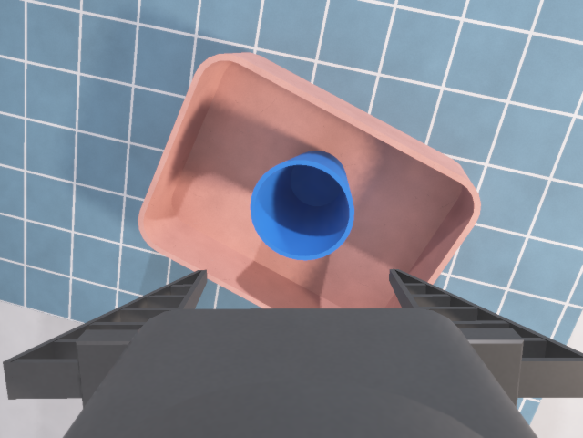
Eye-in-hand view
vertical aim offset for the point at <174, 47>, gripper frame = Up: 9.7 cm.
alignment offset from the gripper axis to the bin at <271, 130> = Left: 2.0 cm; up: 3.6 cm.
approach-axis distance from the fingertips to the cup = 22.3 cm.
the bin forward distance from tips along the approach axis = 23.1 cm.
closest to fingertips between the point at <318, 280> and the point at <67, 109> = The point at <318, 280>.
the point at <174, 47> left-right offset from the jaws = Left: 9.3 cm.
